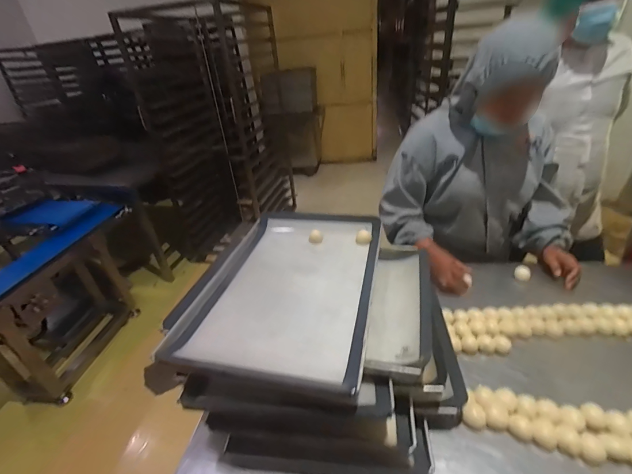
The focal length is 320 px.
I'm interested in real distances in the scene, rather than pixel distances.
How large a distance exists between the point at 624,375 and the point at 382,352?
0.535m

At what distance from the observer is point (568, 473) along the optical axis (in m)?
0.545

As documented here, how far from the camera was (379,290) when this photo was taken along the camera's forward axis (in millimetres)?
764

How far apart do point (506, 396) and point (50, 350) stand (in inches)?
96.62

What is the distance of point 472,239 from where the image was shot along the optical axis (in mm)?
1040

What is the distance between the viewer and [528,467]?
0.564m

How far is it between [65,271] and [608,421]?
2.604 meters

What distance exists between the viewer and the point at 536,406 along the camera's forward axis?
24.62 inches

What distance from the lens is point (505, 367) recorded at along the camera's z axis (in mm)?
744

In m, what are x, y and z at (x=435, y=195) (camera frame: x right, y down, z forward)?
(0.378, -0.132, 1.023)

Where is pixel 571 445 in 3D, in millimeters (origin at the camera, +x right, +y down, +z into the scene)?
(446, 364, 564)

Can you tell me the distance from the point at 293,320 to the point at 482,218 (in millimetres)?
676

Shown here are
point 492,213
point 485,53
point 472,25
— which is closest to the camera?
point 485,53

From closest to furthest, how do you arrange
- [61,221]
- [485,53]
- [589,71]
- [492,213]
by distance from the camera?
[485,53]
[492,213]
[589,71]
[61,221]

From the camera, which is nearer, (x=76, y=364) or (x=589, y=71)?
(x=589, y=71)

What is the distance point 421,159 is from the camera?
98.0 cm

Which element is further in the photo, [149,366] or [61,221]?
[61,221]

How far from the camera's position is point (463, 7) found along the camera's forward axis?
1420mm

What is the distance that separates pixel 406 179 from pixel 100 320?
2.174 metres

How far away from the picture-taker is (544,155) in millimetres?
970

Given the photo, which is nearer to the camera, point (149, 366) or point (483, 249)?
point (483, 249)

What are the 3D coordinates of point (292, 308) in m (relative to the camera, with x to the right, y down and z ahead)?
(-0.050, 0.159, 0.718)

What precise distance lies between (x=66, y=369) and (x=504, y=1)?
2.870 m
